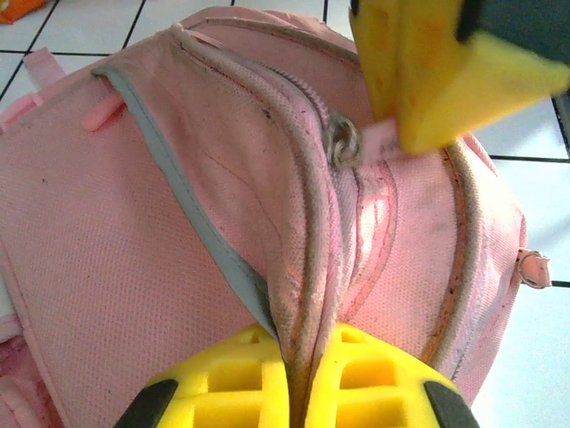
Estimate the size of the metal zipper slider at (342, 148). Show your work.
Physical size: about 1.4 cm
Endpoints: (342, 115), (342, 168)
Size in pixels = 168 - 115 = 53 px
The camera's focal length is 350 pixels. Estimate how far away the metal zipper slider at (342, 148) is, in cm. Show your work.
Depth = focal length * physical size / size in pixels = 350 * 1.4 / 53 = 9.2 cm
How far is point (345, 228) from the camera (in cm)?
8.0
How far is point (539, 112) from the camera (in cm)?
29.3
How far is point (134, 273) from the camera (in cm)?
12.7
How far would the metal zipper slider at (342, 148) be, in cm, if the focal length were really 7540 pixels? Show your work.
Depth = focal length * physical size / size in pixels = 7540 * 1.4 / 53 = 199.2 cm
